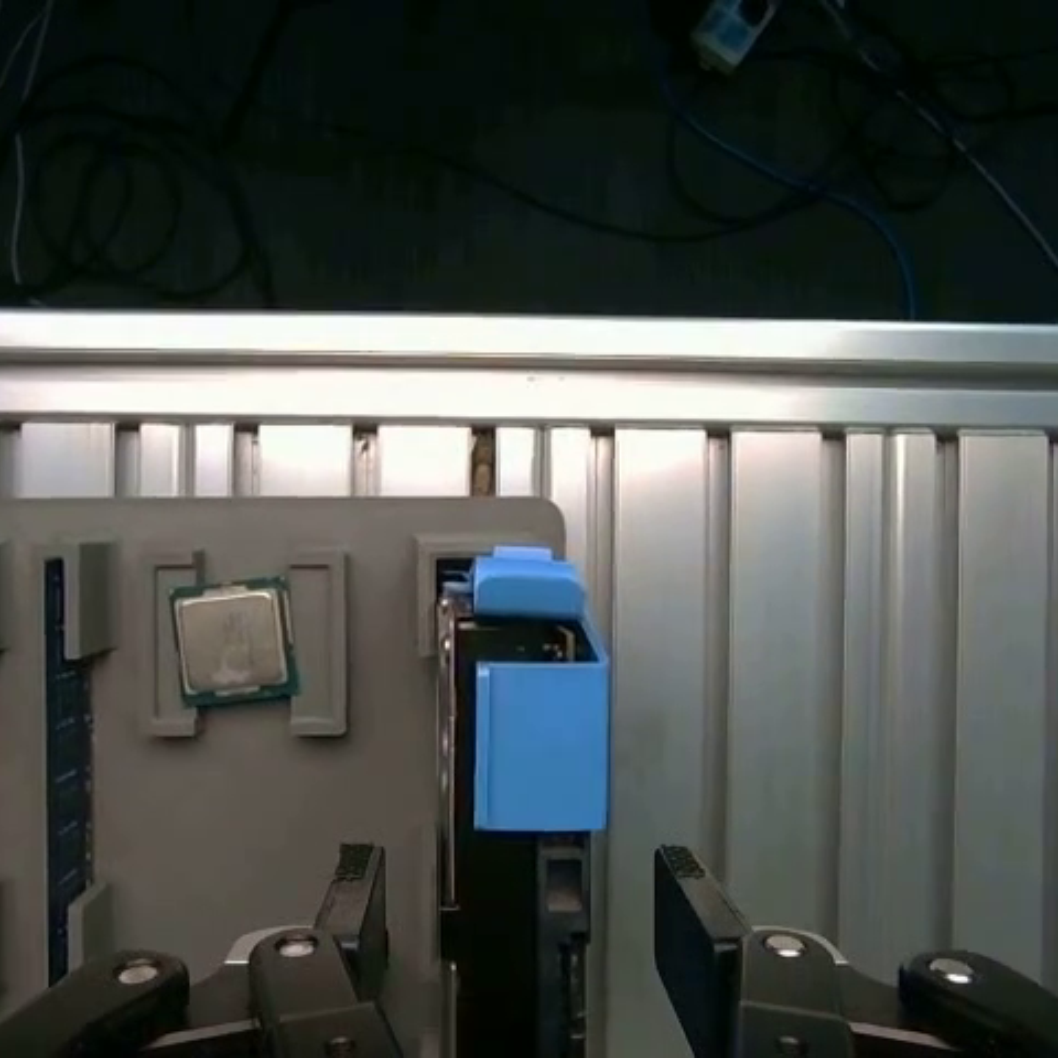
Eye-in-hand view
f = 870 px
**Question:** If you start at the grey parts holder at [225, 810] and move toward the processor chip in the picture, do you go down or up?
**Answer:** up

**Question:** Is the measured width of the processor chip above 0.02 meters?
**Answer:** Yes.

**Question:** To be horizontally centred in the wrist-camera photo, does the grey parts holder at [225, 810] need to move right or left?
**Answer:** right

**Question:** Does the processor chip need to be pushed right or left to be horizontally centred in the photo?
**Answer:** right

